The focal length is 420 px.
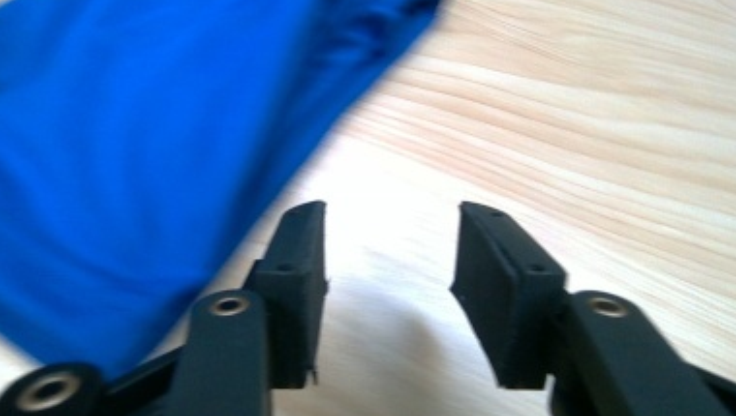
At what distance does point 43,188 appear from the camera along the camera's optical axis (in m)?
0.136

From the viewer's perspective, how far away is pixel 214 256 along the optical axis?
12.9cm

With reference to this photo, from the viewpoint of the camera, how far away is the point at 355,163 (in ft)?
0.503

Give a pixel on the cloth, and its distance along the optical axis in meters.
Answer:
(142,138), 0.150 meters

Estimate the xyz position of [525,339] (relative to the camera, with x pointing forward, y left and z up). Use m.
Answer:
(0.075, -0.028, -0.023)

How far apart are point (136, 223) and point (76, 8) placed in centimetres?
12.2

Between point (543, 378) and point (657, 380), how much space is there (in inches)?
1.08

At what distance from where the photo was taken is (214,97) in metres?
0.162

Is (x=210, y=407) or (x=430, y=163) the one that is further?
(x=430, y=163)

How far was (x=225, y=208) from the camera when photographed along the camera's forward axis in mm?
137

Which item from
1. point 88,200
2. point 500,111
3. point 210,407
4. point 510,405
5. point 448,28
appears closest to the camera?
point 210,407

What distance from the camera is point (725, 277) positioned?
139 millimetres

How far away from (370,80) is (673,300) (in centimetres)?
13.2

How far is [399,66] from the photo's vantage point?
18.1 centimetres

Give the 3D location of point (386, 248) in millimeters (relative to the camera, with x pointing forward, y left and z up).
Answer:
(137, -6, -13)

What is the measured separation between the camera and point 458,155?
0.158 metres

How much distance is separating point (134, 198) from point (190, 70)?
61 millimetres

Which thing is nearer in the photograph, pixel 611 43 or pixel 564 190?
pixel 564 190
